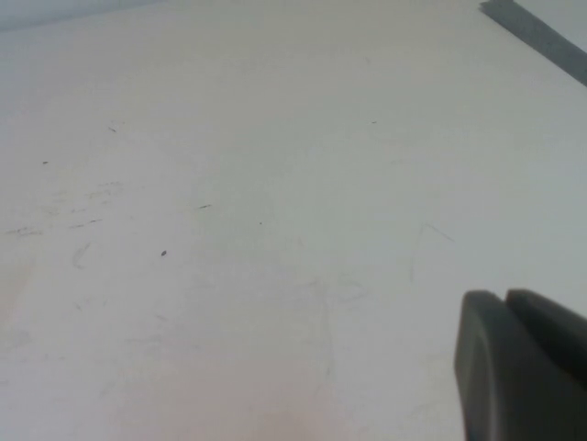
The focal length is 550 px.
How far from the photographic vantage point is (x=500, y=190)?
38.0 centimetres

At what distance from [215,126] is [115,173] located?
0.321ft

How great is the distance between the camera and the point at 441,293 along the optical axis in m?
0.320

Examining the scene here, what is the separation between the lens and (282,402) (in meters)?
0.282

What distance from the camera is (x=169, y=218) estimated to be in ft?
1.346

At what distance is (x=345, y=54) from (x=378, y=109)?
12.1 cm

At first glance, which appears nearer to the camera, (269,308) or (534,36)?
(269,308)

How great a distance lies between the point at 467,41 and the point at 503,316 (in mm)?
517

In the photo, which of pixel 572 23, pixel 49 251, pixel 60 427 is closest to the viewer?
pixel 60 427

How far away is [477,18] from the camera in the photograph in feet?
1.946

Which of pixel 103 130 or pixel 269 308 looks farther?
pixel 103 130

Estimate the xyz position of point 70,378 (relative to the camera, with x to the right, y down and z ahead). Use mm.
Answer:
(-124, 81, 313)

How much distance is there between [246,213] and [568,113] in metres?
0.263

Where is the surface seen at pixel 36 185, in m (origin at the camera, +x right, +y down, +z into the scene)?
(-0.214, -0.040, 0.471)

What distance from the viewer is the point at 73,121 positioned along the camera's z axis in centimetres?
54.8

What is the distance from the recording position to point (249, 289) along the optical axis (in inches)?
13.54

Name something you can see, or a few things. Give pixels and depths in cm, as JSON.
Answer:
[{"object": "grey strip", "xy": [537, 38], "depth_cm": 54.1}]

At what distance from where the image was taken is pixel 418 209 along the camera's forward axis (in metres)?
0.377
